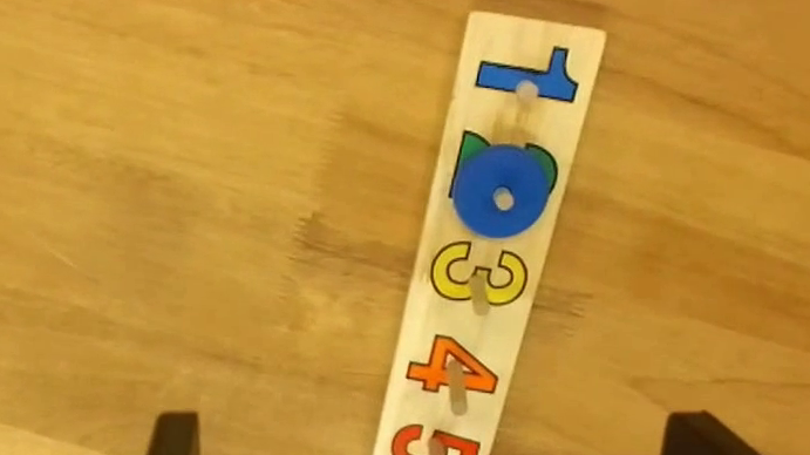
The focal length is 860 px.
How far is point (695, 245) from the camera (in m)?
0.363
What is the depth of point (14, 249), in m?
0.405
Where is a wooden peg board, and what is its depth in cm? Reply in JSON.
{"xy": [521, 52], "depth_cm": 34.1}
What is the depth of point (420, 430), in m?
0.411
